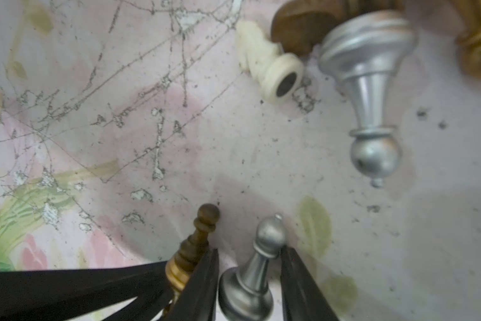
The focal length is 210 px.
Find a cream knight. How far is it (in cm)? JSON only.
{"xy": [266, 60], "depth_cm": 7.5}
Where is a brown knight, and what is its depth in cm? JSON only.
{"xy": [307, 20], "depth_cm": 6.6}
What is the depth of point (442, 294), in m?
0.075
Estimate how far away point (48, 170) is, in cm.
17.2
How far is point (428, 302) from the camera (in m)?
0.077
